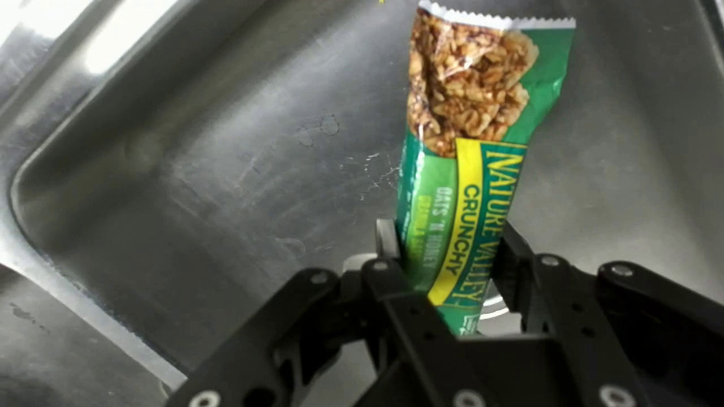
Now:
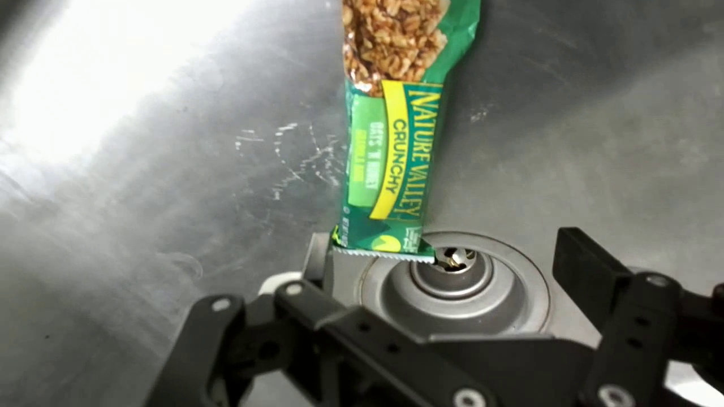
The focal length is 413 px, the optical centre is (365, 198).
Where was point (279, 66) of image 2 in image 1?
[373, 121]
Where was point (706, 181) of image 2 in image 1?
[623, 184]
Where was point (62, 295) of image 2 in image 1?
[218, 265]
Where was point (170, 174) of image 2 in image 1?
[295, 185]
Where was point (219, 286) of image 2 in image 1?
[314, 261]
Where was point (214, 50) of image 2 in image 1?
[335, 112]
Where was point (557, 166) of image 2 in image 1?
[536, 176]
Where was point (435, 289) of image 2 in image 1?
hidden
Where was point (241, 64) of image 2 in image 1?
[350, 120]
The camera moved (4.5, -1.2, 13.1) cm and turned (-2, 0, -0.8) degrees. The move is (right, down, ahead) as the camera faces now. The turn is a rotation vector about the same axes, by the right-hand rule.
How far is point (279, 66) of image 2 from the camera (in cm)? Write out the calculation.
In image 1: (373, 121)
Lens distortion: small
Without the rotation = (373, 121) rotated by (2, 0, 0.8) degrees = (374, 106)
Shift in x = 374 - 279 = 95 px
Pixels from centre = 374 - 365 = 9 px
Depth = (focal length × move right - pixels from centre × move ahead) / shift = (413 × 4.5 - 9 × 13.1) / 95 = (1858.5 - 117.9) / 95 = 1740.6 / 95 = 18.3 cm
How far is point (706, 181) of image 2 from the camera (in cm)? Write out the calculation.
In image 1: (623, 184)
Lens distortion: small
Without the rotation = (623, 184) rotated by (2, 0, 0.8) degrees = (624, 173)
Shift in x = 624 - 706 = -82 px
Pixels from centre = 624 - 365 = 259 px
Depth = (focal length × move right - pixels from centre × move ahead) / shift = (413 × 4.5 - 259 × 13.1) / (-82) = (1858.5 - 3392.9) / (-82) = -1534.4 / (-82) = 18.7 cm
